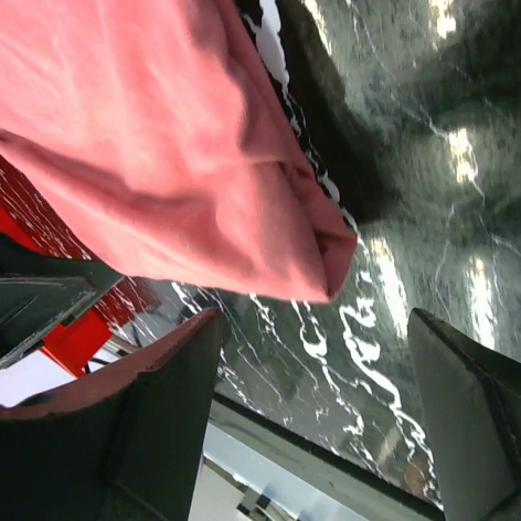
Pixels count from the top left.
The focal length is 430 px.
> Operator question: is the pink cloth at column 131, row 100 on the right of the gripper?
No
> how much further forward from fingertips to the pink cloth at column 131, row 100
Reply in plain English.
Close to 6.9 cm.
